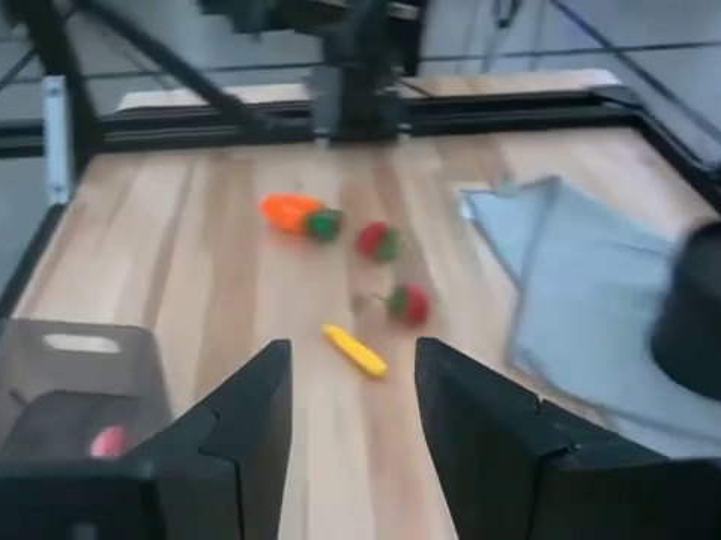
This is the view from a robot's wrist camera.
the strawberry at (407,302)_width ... 37 millimeters
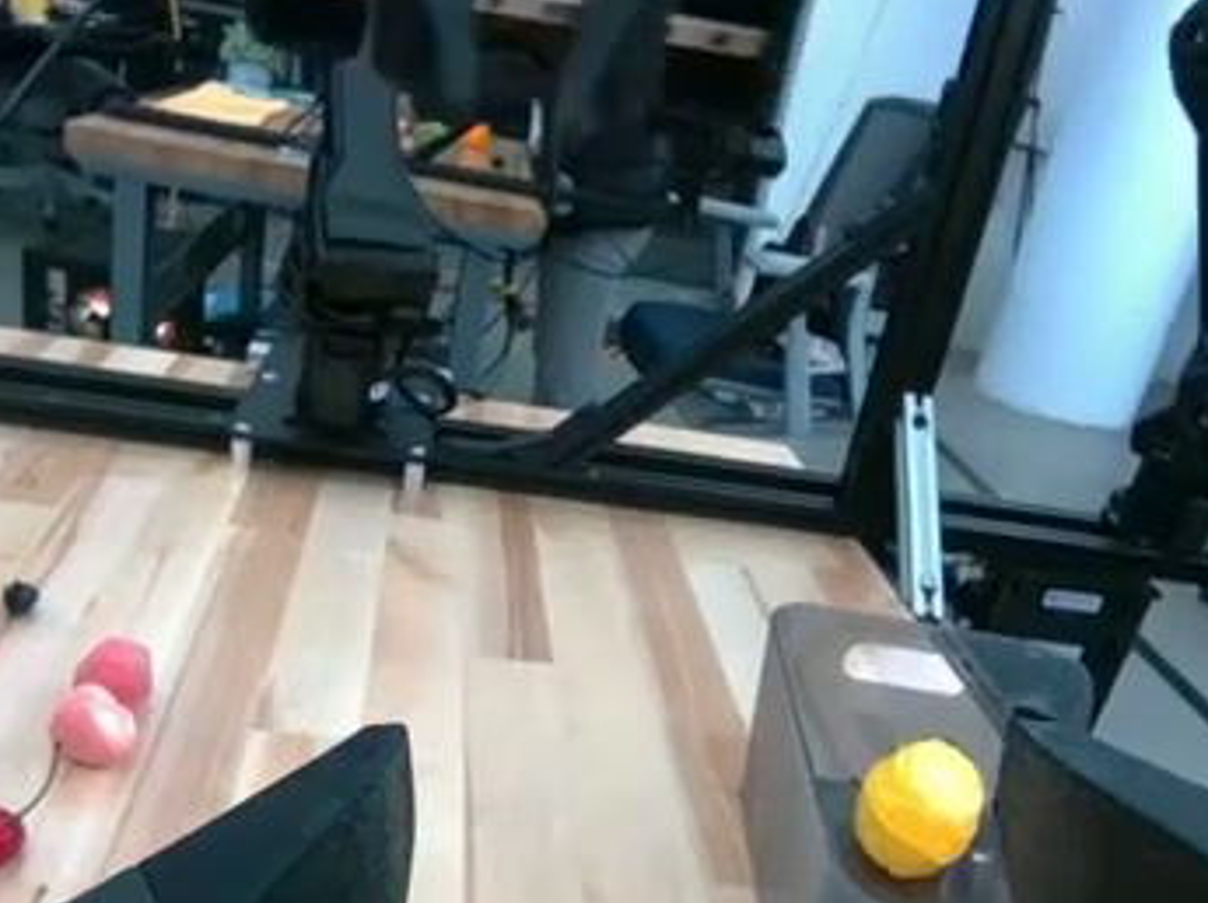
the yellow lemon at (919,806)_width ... 54 millimeters
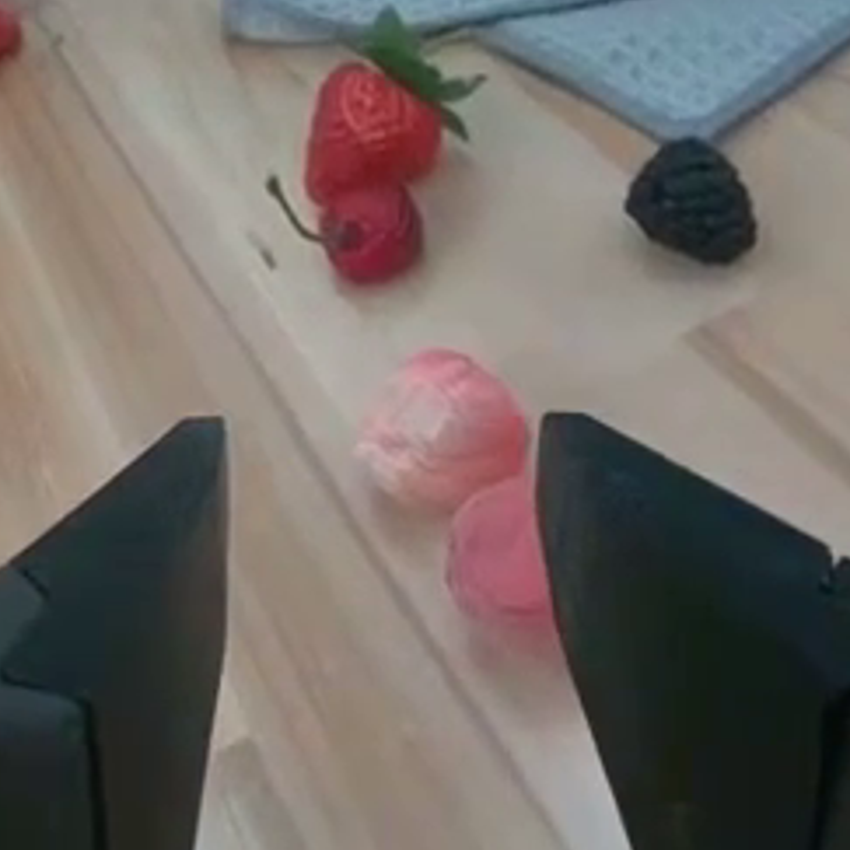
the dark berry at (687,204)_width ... 27 millimeters
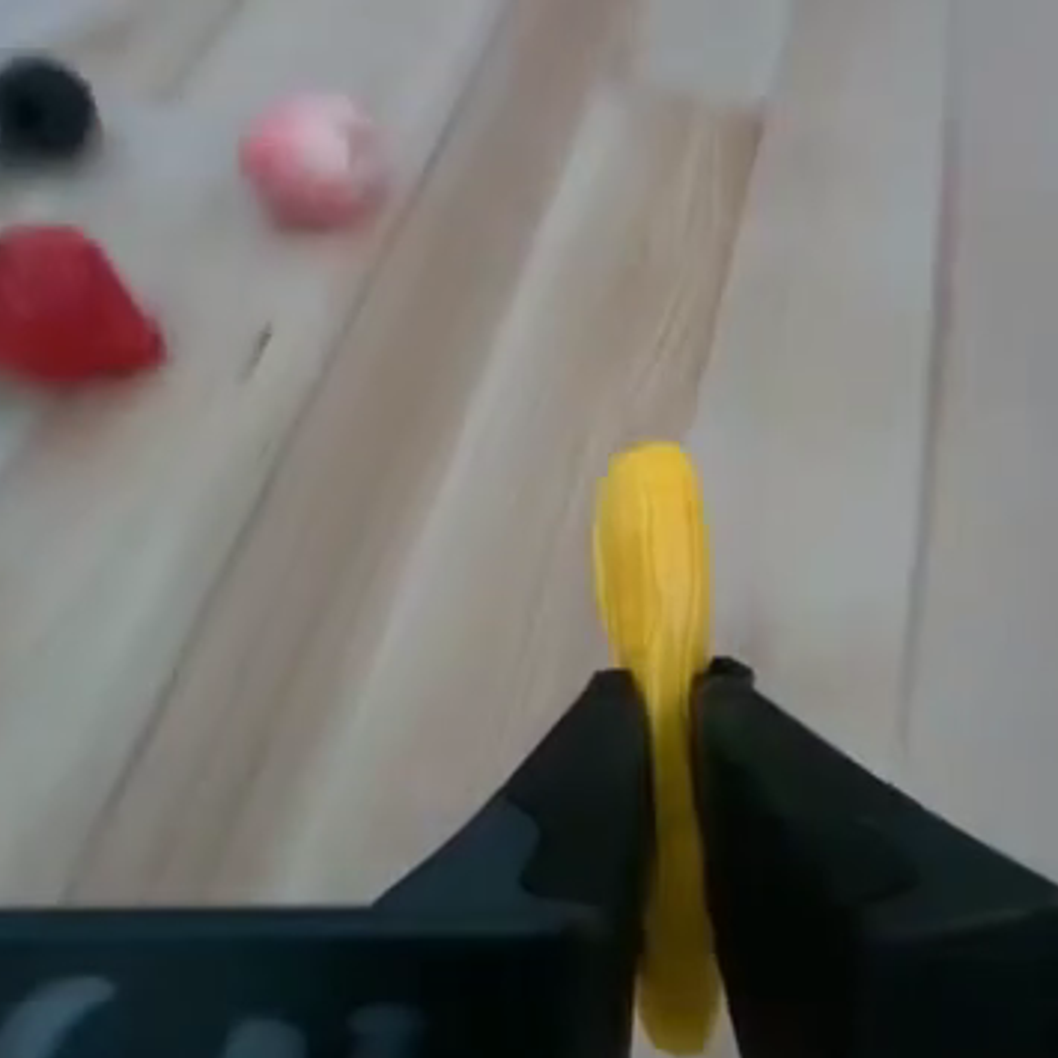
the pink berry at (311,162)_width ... 32 millimeters
